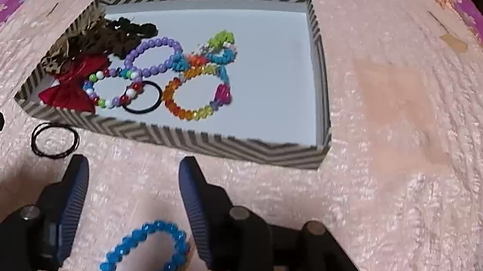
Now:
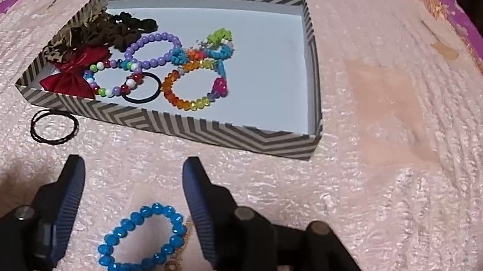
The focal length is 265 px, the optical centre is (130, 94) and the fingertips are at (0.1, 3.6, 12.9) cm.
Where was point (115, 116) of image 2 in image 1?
[115, 129]
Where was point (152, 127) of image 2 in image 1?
[153, 140]
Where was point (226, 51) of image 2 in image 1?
[228, 55]
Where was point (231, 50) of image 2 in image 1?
[233, 54]
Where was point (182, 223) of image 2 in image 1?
[185, 240]
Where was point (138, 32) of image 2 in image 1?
[137, 37]
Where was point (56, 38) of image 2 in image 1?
[54, 48]
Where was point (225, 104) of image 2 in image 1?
[229, 115]
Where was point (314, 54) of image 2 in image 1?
[320, 54]
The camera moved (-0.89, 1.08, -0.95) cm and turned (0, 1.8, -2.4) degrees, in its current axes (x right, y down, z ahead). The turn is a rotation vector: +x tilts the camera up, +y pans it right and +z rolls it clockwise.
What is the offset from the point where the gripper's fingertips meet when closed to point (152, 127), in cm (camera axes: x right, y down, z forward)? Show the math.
Same point in image 1: (153, 140)
Lens distortion: small
Corrected for the turn = (153, 140) rotated by (0, -1.8, 2.4) degrees = (143, 141)
Shift in y = 141 - 127 = 14 px
Pixels from centre = 141 - 94 = 47 px
Depth = (focal length * move down - pixels from centre * move ahead) / shift = (265 * 1.08 - 47 * (-0.95)) / 14 = (286.2 - (-44.65)) / 14 = 330.85 / 14 = 23.6 cm
Right of the camera = (x - centre x) * depth / focal length = (152 - 130) * 23.6 / 265 = 2.0 cm
Down from the camera = (y - centre y) * depth / focal length = (127 - 94) * 23.6 / 265 = 2.9 cm
Offset = (right, down, depth) - fingertips = (2.0, 2.9, 23.6) - (0.1, 3.6, 12.9) = (1.9, -0.7, 10.7) cm
Between the fingers? no
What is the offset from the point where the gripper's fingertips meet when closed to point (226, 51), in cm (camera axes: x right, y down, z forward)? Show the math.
Same point in image 1: (228, 55)
Lens distortion: small
Corrected for the turn = (228, 55) rotated by (0, -1.8, 2.4) degrees = (220, 59)
Shift in y = 59 - 51 = 8 px, too small to triangulate
Estimated depth: about 28.0 cm
Right of the camera: about 10.7 cm
Down from the camera: about -4.7 cm
Offset = (right, down, depth) - fingertips = (10.7, -4.7, 28.0) - (0.1, 3.6, 12.9) = (10.6, -8.3, 15.1) cm
Between the fingers? no
